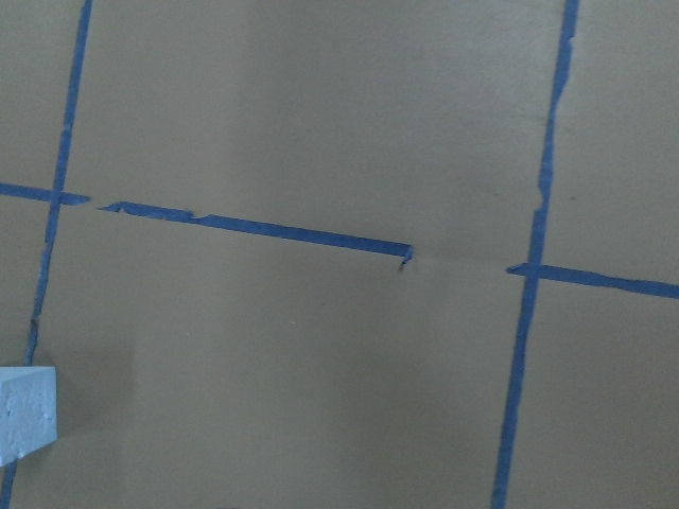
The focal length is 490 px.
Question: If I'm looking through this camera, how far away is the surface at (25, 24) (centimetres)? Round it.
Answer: 42 centimetres or so.

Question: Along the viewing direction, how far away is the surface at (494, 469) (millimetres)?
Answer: Around 357 millimetres.

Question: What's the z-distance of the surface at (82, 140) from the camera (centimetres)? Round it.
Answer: Approximately 41 centimetres.

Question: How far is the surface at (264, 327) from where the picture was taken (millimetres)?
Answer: Somewhere near 385 millimetres.

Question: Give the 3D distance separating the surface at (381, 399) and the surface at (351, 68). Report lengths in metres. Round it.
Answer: Best guess: 0.26 metres.

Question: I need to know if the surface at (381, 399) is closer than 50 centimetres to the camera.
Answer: yes

